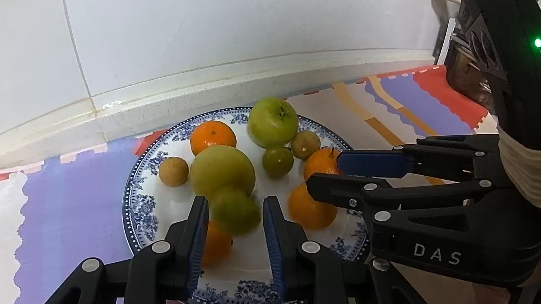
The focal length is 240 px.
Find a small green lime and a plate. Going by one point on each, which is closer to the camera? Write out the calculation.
Small green lime: at (277, 160), depth ~ 20.1 cm
Plate: at (237, 289), depth ~ 13.2 cm
Depths: 13.2 < 20.1
Answer: plate
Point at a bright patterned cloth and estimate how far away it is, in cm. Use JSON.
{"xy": [44, 222], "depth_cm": 16.6}
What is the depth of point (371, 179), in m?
0.110
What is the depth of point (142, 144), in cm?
23.9
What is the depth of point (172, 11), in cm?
19.9
